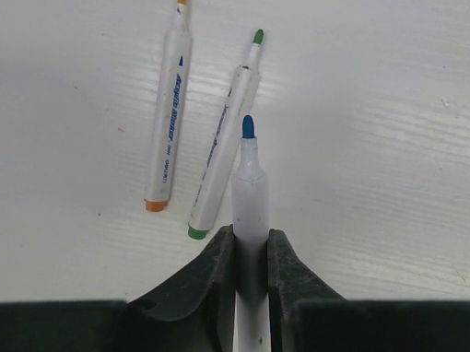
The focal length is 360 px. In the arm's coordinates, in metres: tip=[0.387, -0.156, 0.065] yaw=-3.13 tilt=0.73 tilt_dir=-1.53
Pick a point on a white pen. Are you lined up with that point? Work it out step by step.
White pen: at (178, 39)
Spot straight below the gripper: (253, 235)
Gap right in the picture ~ -0.039 m
Gap up in the picture ~ 0.088 m
Picture right, in the arm's axes = (cos(yaw), sin(yaw)) = (cos(-3.13), sin(-3.13)) = (-1.000, -0.012)
Picture up, in the arm's axes = (-sin(yaw), cos(yaw)) = (0.012, -1.000)
Move = gap right * picture right + gap up * picture up = -0.039 * (-1.000, -0.012) + 0.088 * (0.012, -1.000) = (0.040, -0.088) m
New position = tip + move = (0.387, -0.156) + (0.040, -0.088) = (0.427, -0.244) m
Distance to move = sqrt(0.040**2 + (-0.088)**2) = 0.097 m
Lined up (within 0.02 m)? 0.097 >= 0.02, so no
